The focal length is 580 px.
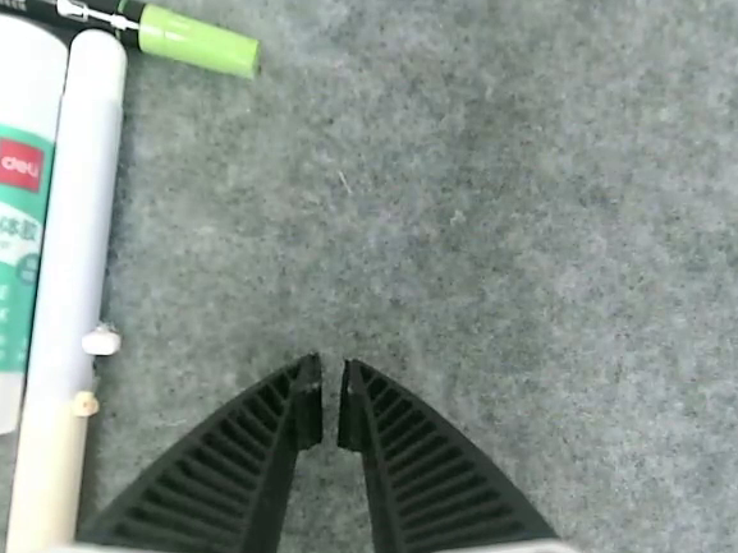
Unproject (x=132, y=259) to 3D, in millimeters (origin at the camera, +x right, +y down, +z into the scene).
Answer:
(-65, -5, 159)

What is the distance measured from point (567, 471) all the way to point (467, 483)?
90 millimetres

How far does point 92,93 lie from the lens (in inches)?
5.97

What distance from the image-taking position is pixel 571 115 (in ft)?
0.593

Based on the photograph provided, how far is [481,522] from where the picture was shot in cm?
8.6

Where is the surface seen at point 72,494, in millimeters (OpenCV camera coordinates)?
(-75, 55, 145)

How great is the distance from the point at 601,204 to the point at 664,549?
105 millimetres

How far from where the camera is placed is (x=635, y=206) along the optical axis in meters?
0.180

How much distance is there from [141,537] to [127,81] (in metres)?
0.128

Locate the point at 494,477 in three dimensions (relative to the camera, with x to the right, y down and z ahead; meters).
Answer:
(0.021, 0.033, 0.094)

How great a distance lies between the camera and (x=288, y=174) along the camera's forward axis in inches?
6.60

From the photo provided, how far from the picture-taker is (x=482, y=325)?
0.171 m

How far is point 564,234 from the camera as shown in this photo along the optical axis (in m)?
0.177

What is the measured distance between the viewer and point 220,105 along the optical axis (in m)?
0.167

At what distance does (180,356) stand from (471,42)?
127mm

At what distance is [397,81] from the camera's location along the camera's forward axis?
0.175 m

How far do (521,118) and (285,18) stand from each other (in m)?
0.077

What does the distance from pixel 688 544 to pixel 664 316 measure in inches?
2.71
